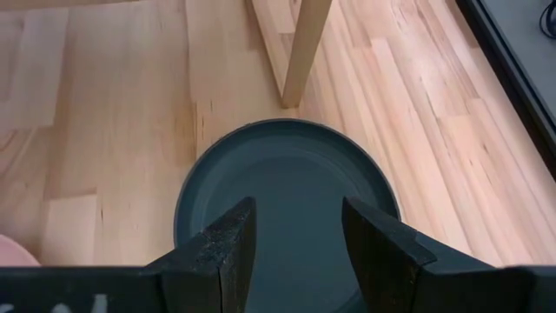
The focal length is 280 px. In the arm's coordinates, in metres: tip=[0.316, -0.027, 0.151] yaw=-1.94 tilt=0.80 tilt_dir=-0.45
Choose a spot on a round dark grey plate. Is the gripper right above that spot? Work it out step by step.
Round dark grey plate: at (287, 162)
Where the gripper would land: (272, 252)
Error right in the image: about 0.013 m
Error up in the image: about 0.083 m
Image right, in the arm's axes = (cos(yaw), sin(yaw)) = (cos(-1.94), sin(-1.94)) = (-0.361, -0.933)
Image up, in the arm's axes = (-sin(yaw), cos(yaw)) = (0.933, -0.361)
Move = error right * image right + error up * image up = 0.013 * (-0.361, -0.933) + 0.083 * (0.933, -0.361) = (0.073, -0.042) m
Goal = tip + move = (0.316, -0.027) + (0.073, -0.042) = (0.389, -0.069) m
Distance to move = sqrt(0.073^2 + (-0.042)^2) = 0.084 m
Lined up (within 0.02 m)? 0.084 >= 0.02, so no
